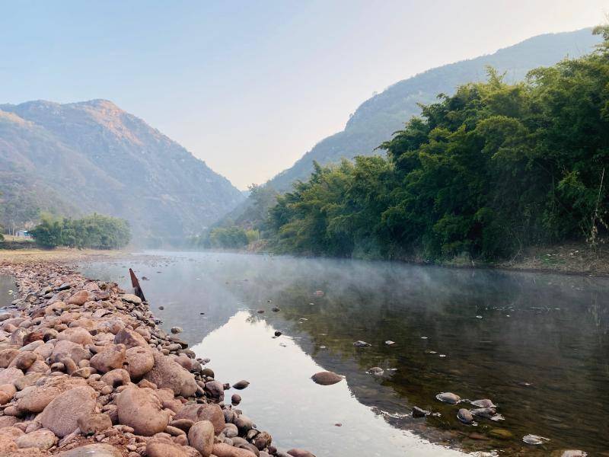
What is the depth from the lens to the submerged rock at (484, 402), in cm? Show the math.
Edge pixels: (470, 403), (495, 404)
True size parallel to the image plane ≈ 32.6 cm
Apparent size = √((495 − 470)² + (404 − 403)²) = 25 px
Focal length ≈ 410 px
Depth = focal length × true size ÷ apparent size = 410 × 32.6 ÷ 25 = 534.6 cm
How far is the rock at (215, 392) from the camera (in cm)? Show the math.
Edge pixels: (215, 380), (215, 400)
True size parallel to the image plane ≈ 29.9 cm
Apparent size = 400 − 380 = 20 px
Depth = focal length × true size ÷ apparent size = 410 × 29.9 ÷ 20 = 613.0 cm
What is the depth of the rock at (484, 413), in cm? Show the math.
Edge pixels: (471, 413), (496, 413)
True size parallel to the image plane ≈ 32.7 cm
Apparent size = 496 − 471 = 25 px
Depth = focal length × true size ÷ apparent size = 410 × 32.7 ÷ 25 = 536.3 cm
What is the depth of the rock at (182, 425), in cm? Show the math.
Edge pixels: (172, 420), (190, 427)
True size parallel to the image plane ≈ 20.0 cm
Apparent size = √((190 − 172)² + (427 − 420)²) = 19 px
Depth = focal length × true size ÷ apparent size = 410 × 20.0 ÷ 19 = 431.6 cm
